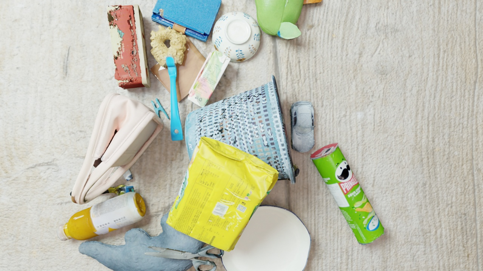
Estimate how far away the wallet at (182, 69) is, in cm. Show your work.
Opposite edges: (163, 85), (201, 53)
Real size ≈ 11.4 cm
Size in the image = √((201 − 163)² + (85 − 53)²) = 50 px
Focal length ≈ 350 px
Distance = focal length × real size / size in the image = 350 × 11.4 / 50 = 79.8 cm
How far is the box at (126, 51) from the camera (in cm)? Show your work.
Opposite edges: (123, 5), (133, 88)
Real size ≈ 17.9 cm
Size in the image = √((133 − 123)² + (88 − 5)²) = 84 px
Distance = focal length × real size / size in the image = 350 × 17.9 / 84 = 74.6 cm
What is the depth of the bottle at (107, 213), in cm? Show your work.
Opposite edges: (57, 235), (144, 202)
Real size ≈ 20.2 cm
Size in the image = √((144 − 57)² + (235 − 202)²) = 93 px
Distance = focal length × real size / size in the image = 350 × 20.2 / 93 = 76.0 cm
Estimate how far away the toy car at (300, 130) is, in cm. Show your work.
Opposite edges: (302, 101), (302, 152)
Real size ≈ 12.0 cm
Size in the image = 152 − 101 = 51 px
Distance = focal length × real size / size in the image = 350 × 12.0 / 51 = 82.4 cm
